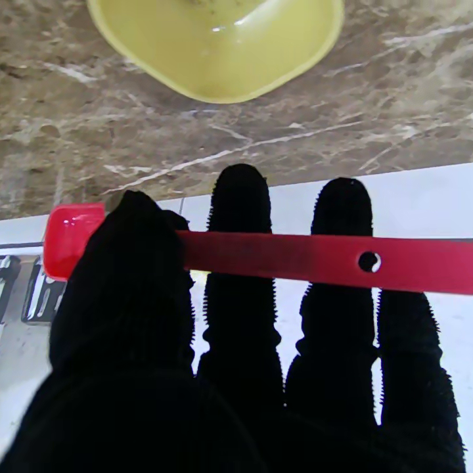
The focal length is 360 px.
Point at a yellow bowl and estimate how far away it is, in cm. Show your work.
Location: (223, 48)
Opposite edges: (118, 51), (328, 51)
Size in the image = 328 - 118 = 210 px
True size ≈ 10.0 cm
Depth = focal length × true size / size in the image = 360 × 10.0 / 210 = 17.1 cm
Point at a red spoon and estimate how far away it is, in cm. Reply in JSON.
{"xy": [425, 265], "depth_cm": 8.8}
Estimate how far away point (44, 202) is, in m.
0.458
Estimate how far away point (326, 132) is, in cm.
29.8
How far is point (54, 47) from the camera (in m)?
0.219
